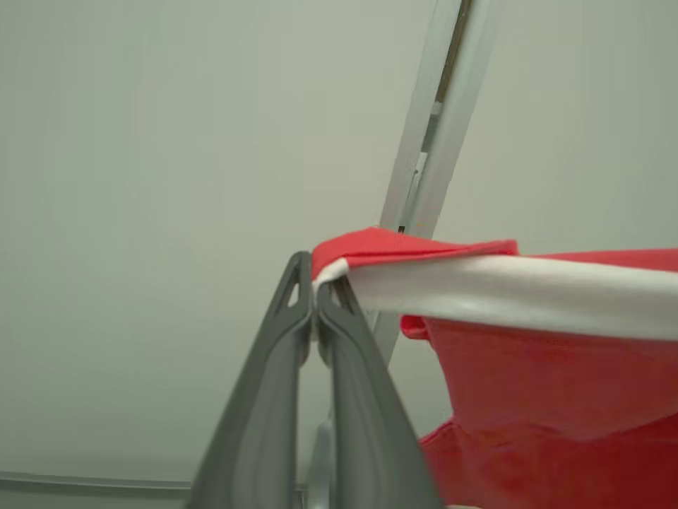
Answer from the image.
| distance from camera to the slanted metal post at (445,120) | 43.7 cm |
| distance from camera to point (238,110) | 39.4 cm |
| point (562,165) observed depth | 48.5 cm |
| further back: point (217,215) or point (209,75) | Point (217,215) |
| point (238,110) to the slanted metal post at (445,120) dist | 25.3 cm |
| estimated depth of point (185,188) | 41.9 cm |
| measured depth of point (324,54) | 38.6 cm |
